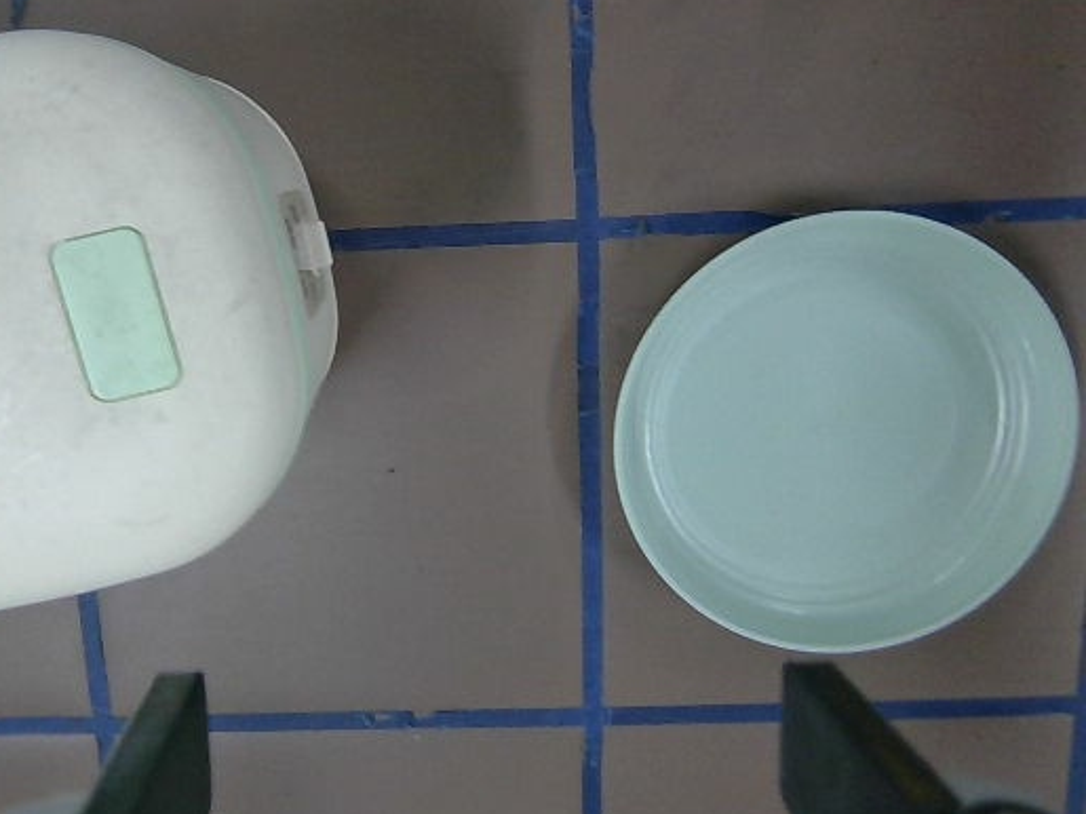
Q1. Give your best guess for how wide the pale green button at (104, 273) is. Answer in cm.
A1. Roughly 2.5 centimetres.

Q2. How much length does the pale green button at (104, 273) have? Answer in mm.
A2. Roughly 45 millimetres.

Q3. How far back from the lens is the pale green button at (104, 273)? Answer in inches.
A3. Roughly 10.3 inches.

